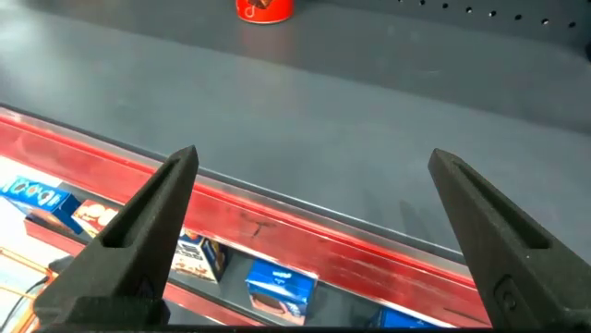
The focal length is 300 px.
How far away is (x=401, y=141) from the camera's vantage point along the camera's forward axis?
0.204 m

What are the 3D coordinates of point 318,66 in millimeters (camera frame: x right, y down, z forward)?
(20, -86, 257)

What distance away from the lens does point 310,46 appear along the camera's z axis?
276mm

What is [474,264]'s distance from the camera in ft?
0.305

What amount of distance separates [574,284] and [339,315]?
49.7 cm

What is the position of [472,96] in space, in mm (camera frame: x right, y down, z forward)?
(140, -55, 235)

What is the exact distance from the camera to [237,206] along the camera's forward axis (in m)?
0.176

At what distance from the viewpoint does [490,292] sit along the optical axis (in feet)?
0.279

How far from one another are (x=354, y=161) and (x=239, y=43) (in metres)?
0.163

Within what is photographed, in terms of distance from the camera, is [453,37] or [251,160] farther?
[453,37]

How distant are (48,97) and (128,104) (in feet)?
0.203

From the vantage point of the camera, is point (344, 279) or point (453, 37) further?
point (453, 37)

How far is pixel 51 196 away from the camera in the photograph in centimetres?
54.3

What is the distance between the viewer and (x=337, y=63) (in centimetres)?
26.0

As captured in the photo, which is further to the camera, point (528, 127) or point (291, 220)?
point (528, 127)

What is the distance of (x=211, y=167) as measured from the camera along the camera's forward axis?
185 millimetres

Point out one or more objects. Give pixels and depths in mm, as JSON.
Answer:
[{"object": "grey shelf", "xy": [351, 102], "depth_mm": 228}]

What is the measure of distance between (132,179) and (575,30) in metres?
0.427
